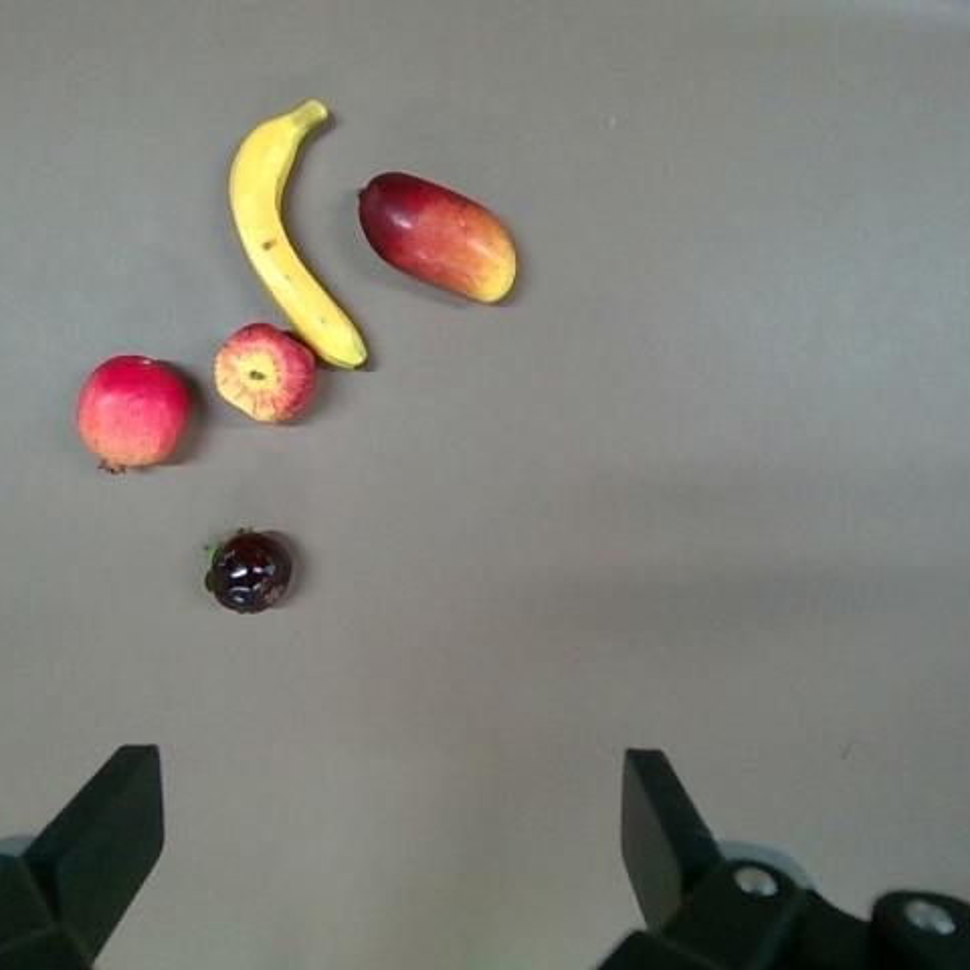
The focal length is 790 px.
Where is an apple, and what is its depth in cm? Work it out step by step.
Location: (267, 372)
Opposite edges: (225, 345), (308, 403)
Apparent size = √((308 - 225)² + (403 - 345)²) = 101 px
True size ≈ 6.8 cm
Depth = focal length · true size / apparent size = 790 · 6.8 / 101 = 53.2 cm
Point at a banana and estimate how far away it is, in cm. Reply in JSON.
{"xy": [283, 241], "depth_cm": 55.9}
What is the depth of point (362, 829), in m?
0.64
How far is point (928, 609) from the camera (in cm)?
61.8
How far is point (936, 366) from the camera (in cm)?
59.6
